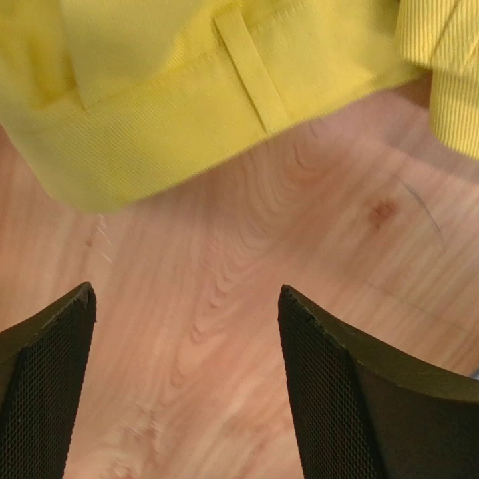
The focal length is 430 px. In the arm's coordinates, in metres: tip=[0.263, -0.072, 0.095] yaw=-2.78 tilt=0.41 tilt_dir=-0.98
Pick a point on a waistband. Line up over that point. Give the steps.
Waistband: at (156, 110)
Where the gripper would land: (204, 203)
Gap right in the picture ≈ -0.019 m
Gap up in the picture ≈ 0.052 m
Picture right, in the arm's axes = (cos(yaw), sin(yaw)) = (cos(-2.78), sin(-2.78)) = (-0.935, -0.354)
Picture up, in the arm's axes = (-sin(yaw), cos(yaw)) = (0.354, -0.935)
Move = gap right · picture right + gap up · picture up = -0.019 · (-0.935, -0.354) + 0.052 · (0.354, -0.935) = (0.036, -0.042) m
Goal = tip + move = (0.263, -0.072) + (0.036, -0.042) = (0.299, -0.114) m
Length of the move = √(0.036² + (-0.042)²) = 0.055 m
Lined up before moving (within 0.02 m)? 0.055 ≥ 0.02, so no
